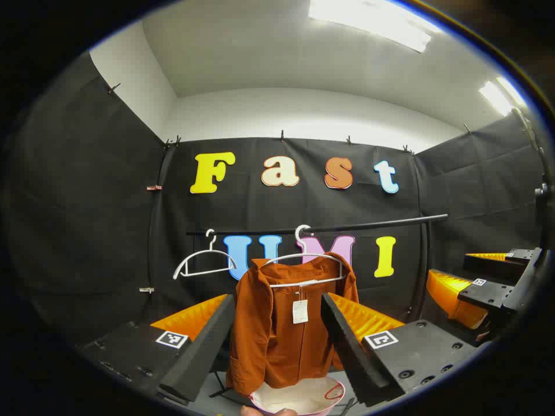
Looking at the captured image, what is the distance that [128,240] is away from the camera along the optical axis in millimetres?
784

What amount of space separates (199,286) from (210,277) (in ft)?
0.372

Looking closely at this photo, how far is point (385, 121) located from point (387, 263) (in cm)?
200.1

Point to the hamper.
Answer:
(301, 398)

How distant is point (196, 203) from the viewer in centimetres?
112.6

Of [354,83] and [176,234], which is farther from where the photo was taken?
[354,83]

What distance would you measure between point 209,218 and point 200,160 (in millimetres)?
502

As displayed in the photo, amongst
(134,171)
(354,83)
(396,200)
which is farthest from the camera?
(354,83)

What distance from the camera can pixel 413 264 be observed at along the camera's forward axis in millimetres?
1035

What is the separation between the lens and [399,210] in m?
1.128

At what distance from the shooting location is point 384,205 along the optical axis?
113.6cm

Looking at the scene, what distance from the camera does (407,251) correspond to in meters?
1.054

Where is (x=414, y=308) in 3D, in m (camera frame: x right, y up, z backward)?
(1.072, -0.884, -0.930)

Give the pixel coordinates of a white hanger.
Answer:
[304, 253]

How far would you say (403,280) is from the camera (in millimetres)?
1008

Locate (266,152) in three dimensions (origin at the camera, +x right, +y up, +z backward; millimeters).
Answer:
(-80, 448, -1264)

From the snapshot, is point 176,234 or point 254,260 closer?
point 254,260

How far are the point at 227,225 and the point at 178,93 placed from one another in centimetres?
256.3

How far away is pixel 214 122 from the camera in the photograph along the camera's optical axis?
72.43 inches
